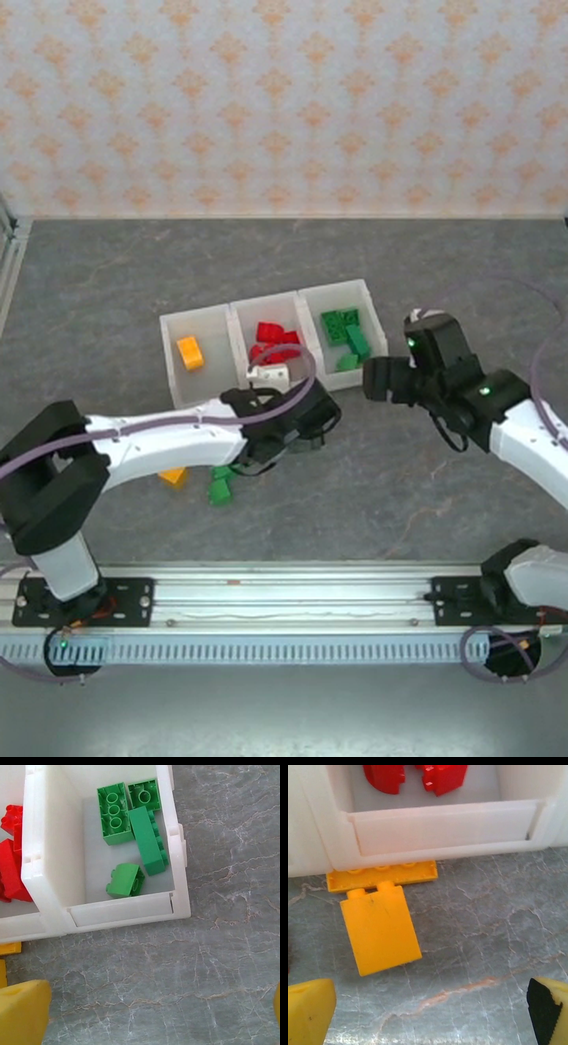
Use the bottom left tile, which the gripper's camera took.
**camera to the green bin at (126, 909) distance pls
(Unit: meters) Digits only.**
0.215

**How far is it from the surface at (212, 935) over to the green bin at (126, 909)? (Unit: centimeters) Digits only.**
8.8

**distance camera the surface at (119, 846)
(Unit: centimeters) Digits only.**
27.3

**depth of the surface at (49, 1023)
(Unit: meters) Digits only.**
0.249

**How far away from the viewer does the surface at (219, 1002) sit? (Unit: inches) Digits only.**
8.5

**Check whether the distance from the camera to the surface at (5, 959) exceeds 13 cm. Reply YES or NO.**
YES

